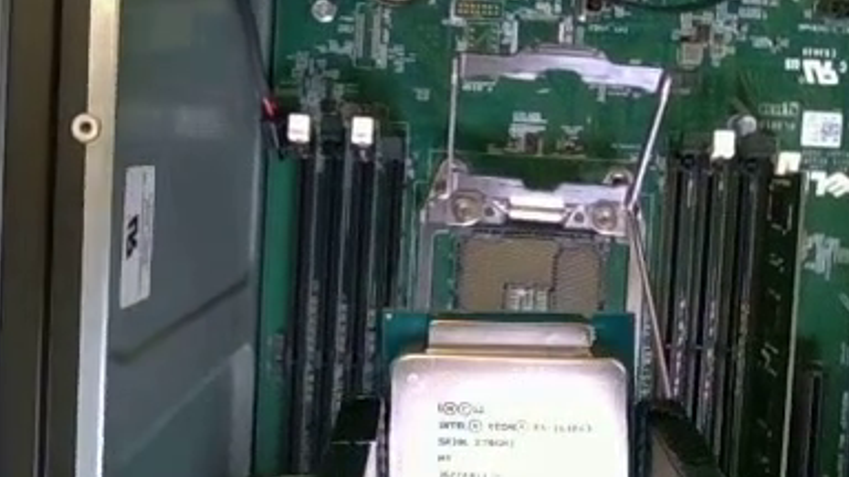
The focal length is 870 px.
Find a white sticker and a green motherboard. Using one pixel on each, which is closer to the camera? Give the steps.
White sticker: at (135, 270), depth ≈ 18.9 cm
Green motherboard: at (839, 71), depth ≈ 28.8 cm
Compare the depths: 18.9 < 28.8
Answer: white sticker
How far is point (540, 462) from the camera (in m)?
0.141
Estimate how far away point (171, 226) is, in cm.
21.0
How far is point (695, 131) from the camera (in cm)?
27.2
